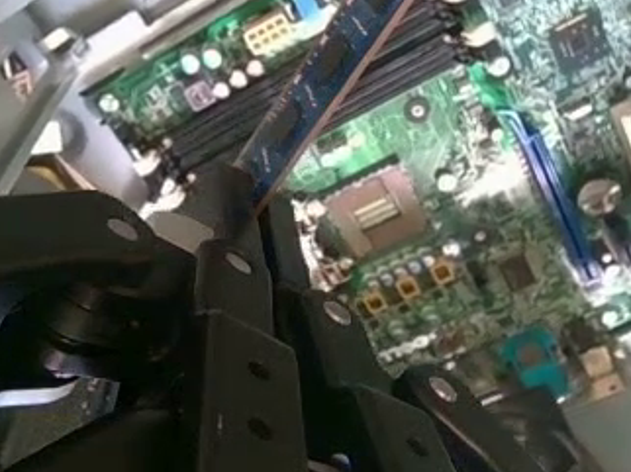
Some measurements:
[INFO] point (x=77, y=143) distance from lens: 0.363 m
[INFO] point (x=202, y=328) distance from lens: 0.094 m
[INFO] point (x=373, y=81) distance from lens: 0.343 m
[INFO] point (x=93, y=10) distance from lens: 0.336 m
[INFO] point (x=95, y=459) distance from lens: 0.074 m
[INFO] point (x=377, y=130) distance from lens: 0.362 m
